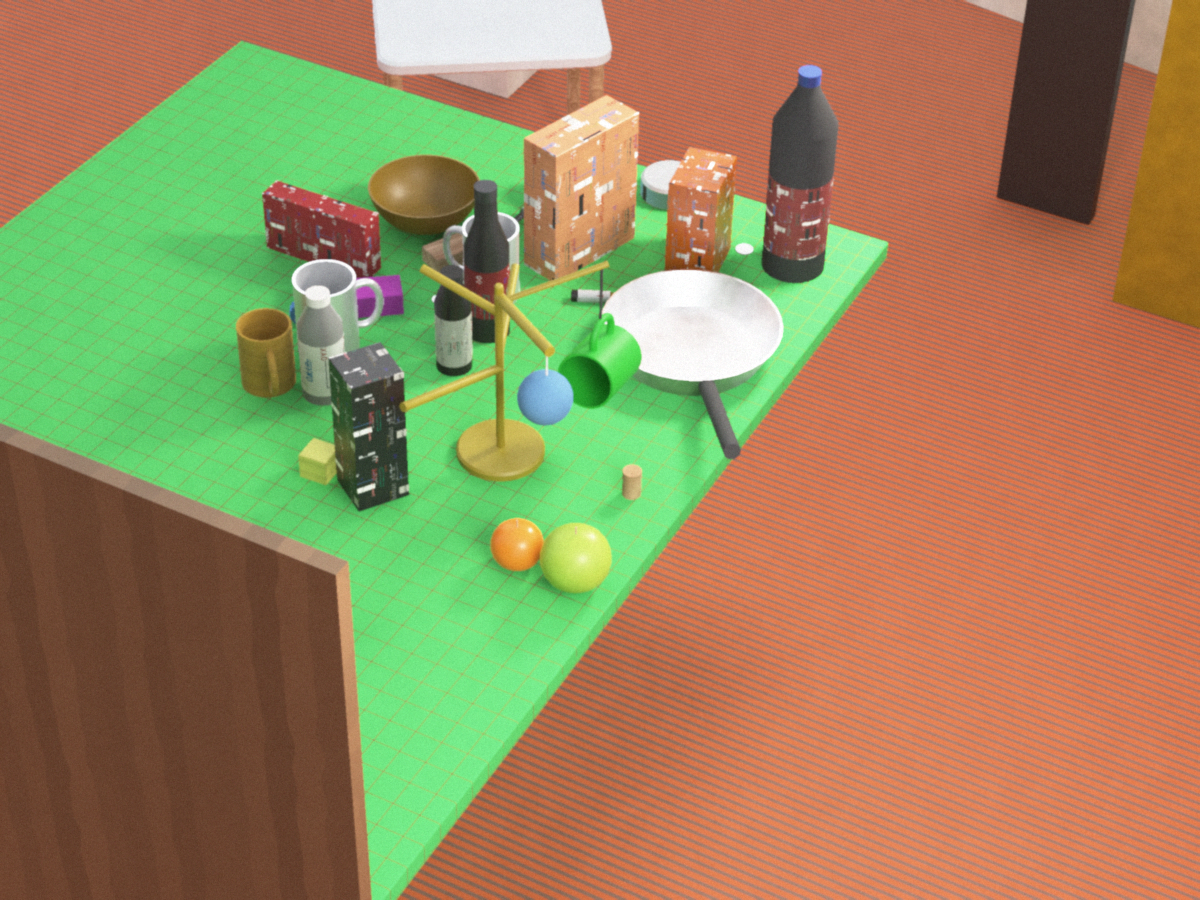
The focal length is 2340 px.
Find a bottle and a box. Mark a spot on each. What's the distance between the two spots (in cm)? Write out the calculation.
Bottle: at (485, 258), depth ≈ 302.7 cm
Box: at (321, 228), depth ≈ 319.6 cm
Offset across the image ≈ 23.8 cm
Depth offset = 319.6 − 302.7 = 16.9 cm
Straight-line distance = √(offset across the image² + depth offset²) = √(23.8² + 16.9²) = 29.2 cm
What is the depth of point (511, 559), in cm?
274.9
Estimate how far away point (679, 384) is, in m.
3.010
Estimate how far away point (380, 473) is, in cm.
283.6
